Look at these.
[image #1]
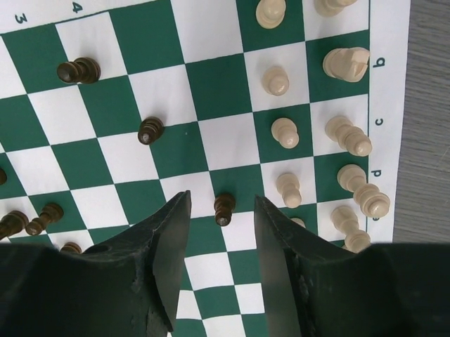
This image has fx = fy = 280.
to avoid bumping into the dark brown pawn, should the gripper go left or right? Right
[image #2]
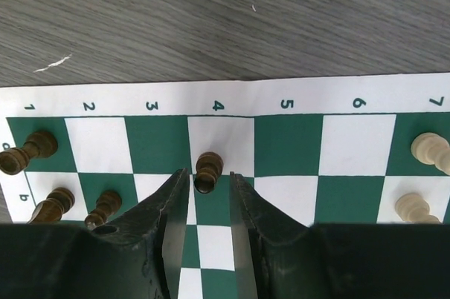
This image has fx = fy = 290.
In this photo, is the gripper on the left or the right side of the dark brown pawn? Right
